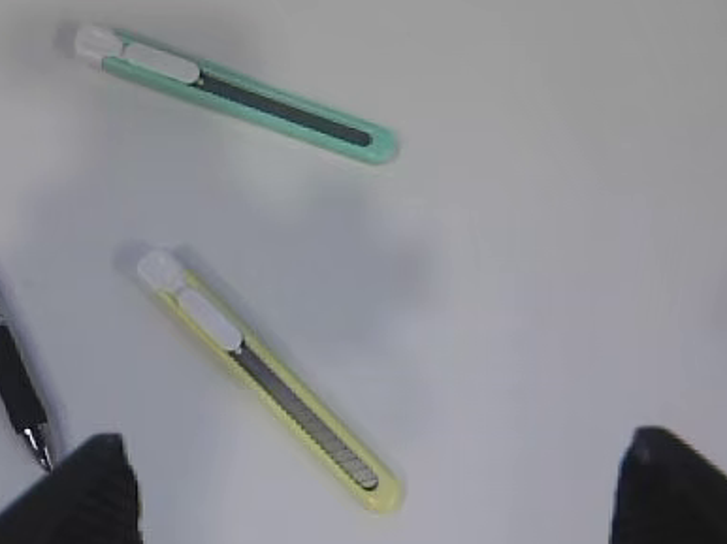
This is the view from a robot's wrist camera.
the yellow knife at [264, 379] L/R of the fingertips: left
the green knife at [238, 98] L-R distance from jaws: 4.8 cm left
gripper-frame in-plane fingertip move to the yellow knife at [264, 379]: 3.6 cm left; 10.4 cm down
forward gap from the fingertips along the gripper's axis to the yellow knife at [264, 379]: 18.9 cm
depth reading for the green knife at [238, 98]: 35.9 cm
